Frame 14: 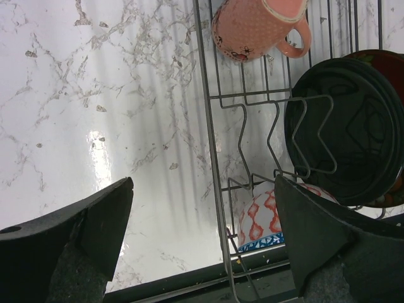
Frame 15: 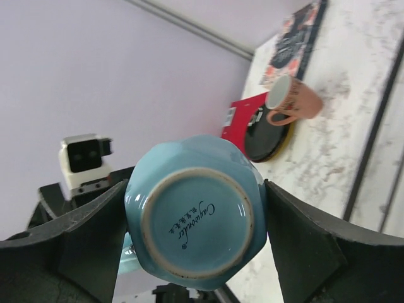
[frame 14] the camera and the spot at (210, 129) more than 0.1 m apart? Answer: yes
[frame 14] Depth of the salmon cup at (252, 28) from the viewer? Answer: about 0.213 m
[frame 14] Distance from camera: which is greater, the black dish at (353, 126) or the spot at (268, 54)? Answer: the spot at (268, 54)
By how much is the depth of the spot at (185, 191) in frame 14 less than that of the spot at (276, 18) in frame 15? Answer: 0.387 m
